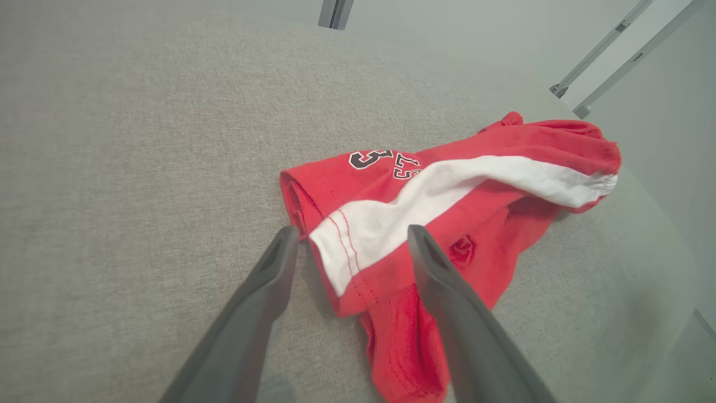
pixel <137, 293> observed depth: 0.116 m.
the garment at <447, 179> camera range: 0.149 m.
